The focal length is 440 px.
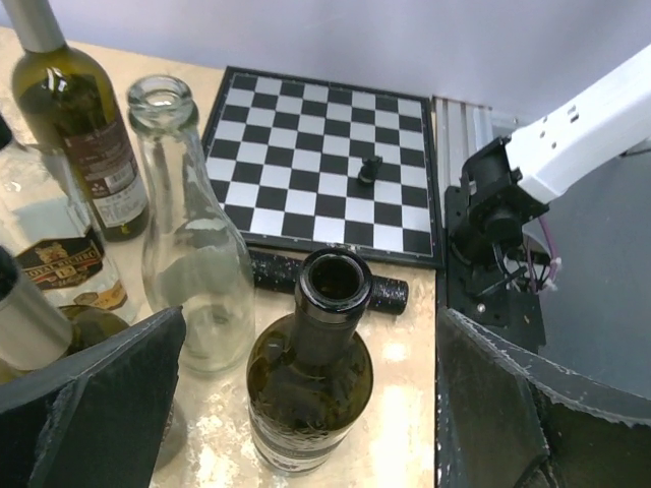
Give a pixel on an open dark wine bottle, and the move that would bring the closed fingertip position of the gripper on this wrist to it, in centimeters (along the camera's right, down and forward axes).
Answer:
(312,370), offset (-0.1, 3.5, 6.0)

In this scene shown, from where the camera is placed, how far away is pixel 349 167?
578 millimetres

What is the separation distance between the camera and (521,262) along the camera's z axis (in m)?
0.502

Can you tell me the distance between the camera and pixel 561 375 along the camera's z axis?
88 millimetres

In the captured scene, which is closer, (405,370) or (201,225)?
(201,225)

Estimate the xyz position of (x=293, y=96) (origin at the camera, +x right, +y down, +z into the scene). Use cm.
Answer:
(-4.7, -21.8, 64.8)

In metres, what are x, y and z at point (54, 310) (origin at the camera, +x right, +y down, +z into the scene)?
(-0.120, 0.030, 0.194)

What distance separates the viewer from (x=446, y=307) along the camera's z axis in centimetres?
49.2

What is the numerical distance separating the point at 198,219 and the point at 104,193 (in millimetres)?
216

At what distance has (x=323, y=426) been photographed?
23.0 cm

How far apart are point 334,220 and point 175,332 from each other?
0.395 metres

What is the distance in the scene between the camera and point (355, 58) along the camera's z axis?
66.7 centimetres

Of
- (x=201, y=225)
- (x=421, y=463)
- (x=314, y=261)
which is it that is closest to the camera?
(x=314, y=261)

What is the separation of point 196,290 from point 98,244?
10.4 centimetres

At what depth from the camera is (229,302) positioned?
325 mm

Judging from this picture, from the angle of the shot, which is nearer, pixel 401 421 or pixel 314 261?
pixel 314 261

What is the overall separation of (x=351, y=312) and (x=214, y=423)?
30.0 cm

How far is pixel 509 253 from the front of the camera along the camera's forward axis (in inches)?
19.28
